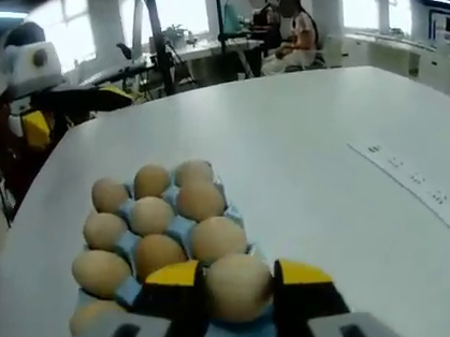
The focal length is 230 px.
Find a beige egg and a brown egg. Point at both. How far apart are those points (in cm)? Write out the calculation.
Beige egg: at (99, 272), depth: about 12.0 cm
Brown egg: at (199, 198), depth: about 17.9 cm
Gap across the image: about 8.1 cm
Depth gap = 17.9 - 12.0 = 5.9 cm
Distance = sqrt(gap across the image^2 + depth gap^2) = sqrt(8.1^2 + 5.9^2) = 10.0 cm
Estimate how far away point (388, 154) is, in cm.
27.6
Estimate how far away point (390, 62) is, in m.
2.255
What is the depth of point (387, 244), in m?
0.163
